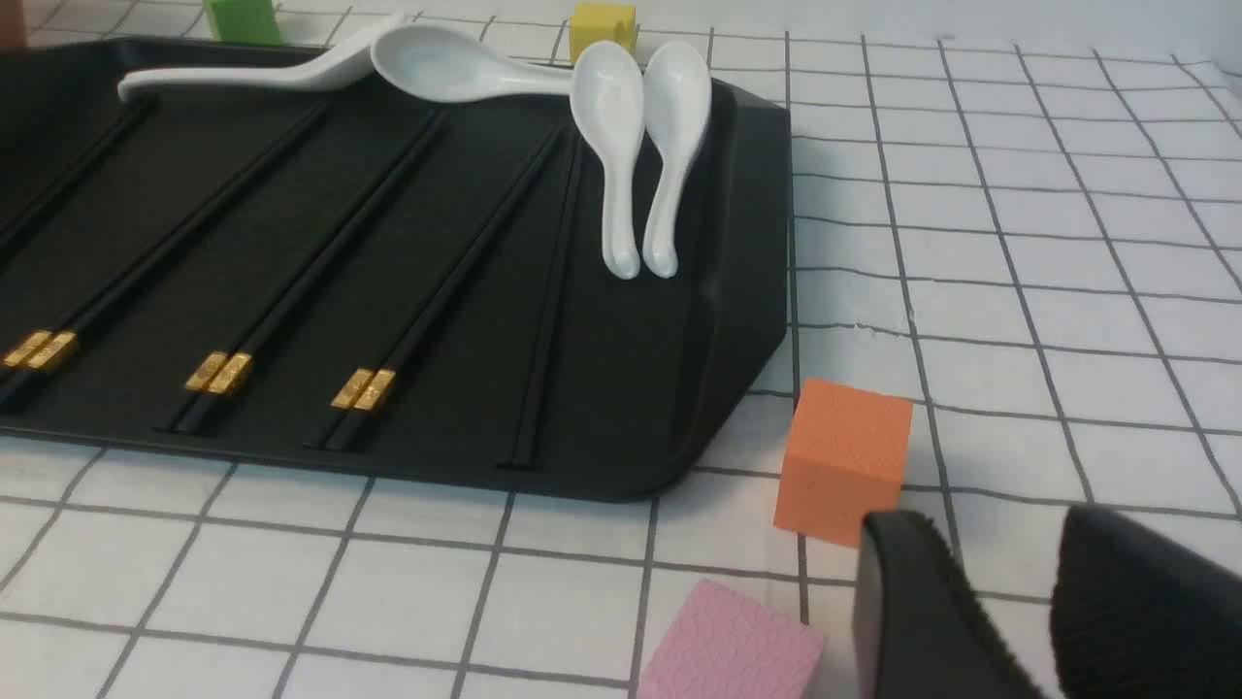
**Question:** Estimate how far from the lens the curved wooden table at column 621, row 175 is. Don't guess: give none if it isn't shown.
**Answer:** none

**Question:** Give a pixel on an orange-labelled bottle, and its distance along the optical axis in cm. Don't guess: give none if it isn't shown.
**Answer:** none

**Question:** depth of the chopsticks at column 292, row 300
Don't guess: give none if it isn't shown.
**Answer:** ~38.0 cm

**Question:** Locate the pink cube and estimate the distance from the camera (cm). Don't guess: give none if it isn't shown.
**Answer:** column 729, row 646, 23.6 cm

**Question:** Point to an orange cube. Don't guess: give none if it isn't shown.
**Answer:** column 845, row 456

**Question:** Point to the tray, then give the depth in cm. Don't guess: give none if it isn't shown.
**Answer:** column 641, row 369, 34.9 cm

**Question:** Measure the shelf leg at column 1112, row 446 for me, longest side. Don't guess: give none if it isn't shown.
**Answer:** none

